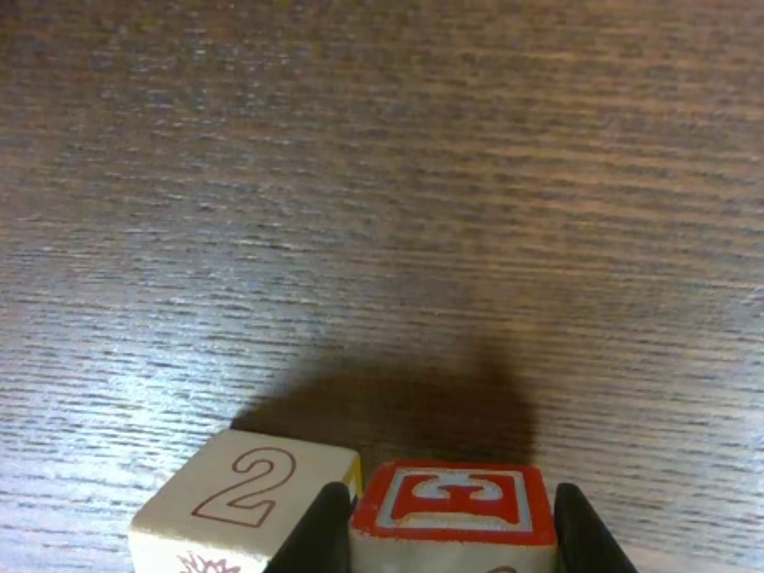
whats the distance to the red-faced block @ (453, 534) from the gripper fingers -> 1.9 cm.
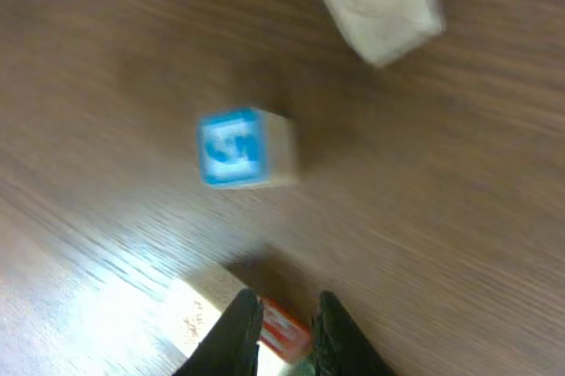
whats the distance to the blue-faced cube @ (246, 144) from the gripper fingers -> 7.9 cm.
